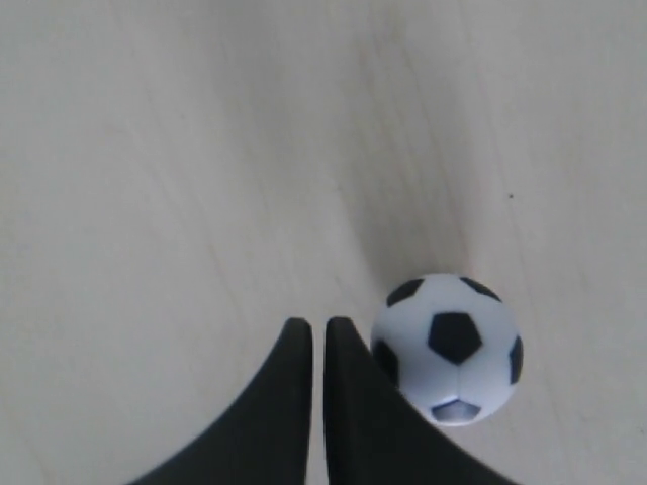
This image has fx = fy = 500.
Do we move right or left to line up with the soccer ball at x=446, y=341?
right

